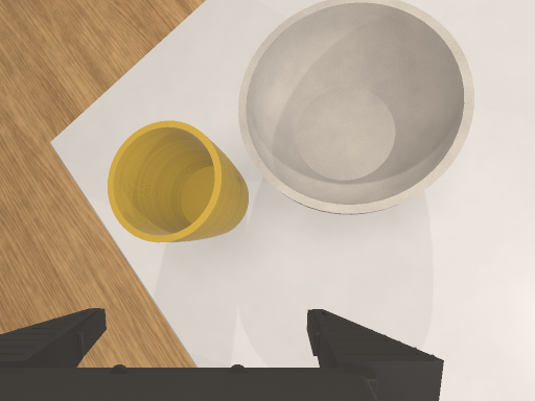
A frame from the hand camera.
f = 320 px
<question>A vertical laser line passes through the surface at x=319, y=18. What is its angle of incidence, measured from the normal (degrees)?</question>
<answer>88</answer>
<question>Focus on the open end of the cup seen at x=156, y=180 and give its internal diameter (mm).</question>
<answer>62</answer>
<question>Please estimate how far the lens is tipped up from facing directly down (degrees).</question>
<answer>13</answer>
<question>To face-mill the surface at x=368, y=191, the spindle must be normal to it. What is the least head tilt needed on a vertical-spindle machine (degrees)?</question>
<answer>55</answer>
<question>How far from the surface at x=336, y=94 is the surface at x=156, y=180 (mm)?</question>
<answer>147</answer>
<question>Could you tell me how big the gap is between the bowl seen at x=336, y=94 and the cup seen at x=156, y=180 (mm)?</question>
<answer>14</answer>
